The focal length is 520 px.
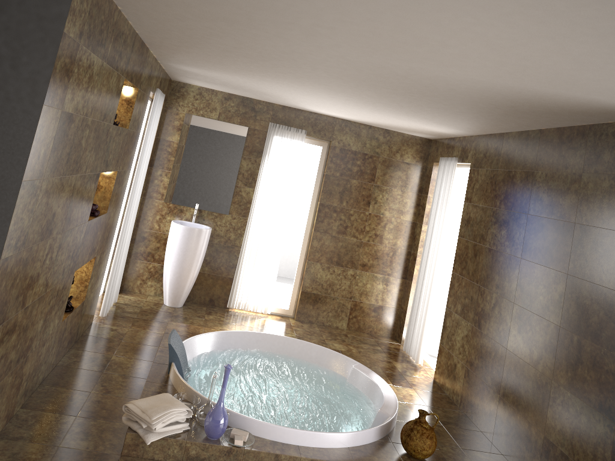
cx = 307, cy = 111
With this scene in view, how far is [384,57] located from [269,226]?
371cm

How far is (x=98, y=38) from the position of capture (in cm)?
300

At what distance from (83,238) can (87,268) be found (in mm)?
682

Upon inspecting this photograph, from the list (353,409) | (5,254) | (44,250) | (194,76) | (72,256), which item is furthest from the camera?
(194,76)

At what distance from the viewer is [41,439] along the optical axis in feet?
9.39

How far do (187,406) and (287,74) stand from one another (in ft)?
8.04

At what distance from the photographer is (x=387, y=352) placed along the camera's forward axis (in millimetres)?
5751

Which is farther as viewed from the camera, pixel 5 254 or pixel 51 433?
pixel 51 433

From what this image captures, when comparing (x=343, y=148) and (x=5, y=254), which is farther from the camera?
(x=343, y=148)

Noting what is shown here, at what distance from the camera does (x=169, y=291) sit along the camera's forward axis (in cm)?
569

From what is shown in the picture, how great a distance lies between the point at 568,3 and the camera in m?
1.83

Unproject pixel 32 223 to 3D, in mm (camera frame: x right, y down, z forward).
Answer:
(-1384, 567, 2615)

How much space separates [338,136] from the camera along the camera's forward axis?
6485 millimetres

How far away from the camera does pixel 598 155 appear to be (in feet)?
11.7

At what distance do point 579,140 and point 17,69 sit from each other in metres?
3.65

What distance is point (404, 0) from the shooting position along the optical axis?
6.97 feet

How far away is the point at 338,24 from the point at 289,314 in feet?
15.4

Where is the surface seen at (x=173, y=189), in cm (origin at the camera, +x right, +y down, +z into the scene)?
(-158, 93, 613)

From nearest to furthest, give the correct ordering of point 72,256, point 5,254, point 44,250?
point 5,254, point 44,250, point 72,256

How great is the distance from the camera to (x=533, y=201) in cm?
420

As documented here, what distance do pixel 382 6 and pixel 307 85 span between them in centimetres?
242

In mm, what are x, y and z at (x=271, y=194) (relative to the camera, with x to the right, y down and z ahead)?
(-431, 1002, 6261)
